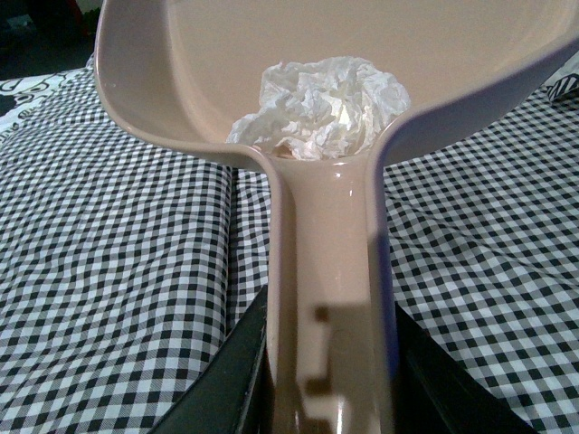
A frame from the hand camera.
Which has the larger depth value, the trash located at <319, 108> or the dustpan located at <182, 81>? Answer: The dustpan
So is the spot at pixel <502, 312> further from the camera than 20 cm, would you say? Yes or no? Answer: Yes
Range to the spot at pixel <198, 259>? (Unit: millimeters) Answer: 449 mm
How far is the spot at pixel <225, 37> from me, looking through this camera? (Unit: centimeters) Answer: 20.8 cm
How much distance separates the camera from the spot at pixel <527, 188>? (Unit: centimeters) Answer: 53.0 cm
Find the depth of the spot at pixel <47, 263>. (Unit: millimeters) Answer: 480 mm
